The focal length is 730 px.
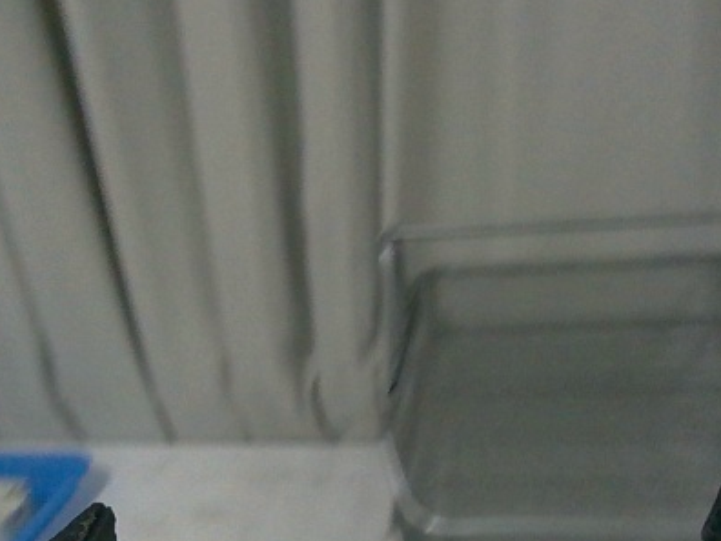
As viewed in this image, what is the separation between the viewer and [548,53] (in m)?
0.571

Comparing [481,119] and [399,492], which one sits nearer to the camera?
[399,492]

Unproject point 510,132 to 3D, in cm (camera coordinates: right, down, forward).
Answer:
(11.8, -10.9, 59.5)

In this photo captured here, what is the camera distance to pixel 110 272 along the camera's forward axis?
0.683 metres

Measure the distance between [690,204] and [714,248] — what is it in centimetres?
4.4

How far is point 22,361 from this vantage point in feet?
2.361

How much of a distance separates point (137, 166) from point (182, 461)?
31.4 centimetres

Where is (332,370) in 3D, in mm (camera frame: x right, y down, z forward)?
(-27, 94, 673)

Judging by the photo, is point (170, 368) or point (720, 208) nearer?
point (720, 208)

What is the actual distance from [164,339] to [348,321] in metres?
0.184

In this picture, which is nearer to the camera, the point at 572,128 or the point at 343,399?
the point at 572,128

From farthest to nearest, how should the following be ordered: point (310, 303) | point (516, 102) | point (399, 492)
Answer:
point (310, 303) → point (516, 102) → point (399, 492)

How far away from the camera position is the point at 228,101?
0.591 m

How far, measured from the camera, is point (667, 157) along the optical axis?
58.7 cm

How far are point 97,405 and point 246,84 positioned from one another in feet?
1.222

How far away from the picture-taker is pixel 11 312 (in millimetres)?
695

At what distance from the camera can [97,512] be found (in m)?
0.091

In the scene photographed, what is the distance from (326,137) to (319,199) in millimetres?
51

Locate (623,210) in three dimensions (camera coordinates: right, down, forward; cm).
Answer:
(21.3, -4.8, 60.6)

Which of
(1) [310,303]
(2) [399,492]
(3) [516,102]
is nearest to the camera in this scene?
(2) [399,492]

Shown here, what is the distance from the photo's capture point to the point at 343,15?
55.7 cm

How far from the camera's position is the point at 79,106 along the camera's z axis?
0.634 meters

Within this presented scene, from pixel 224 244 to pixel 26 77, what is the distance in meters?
0.214
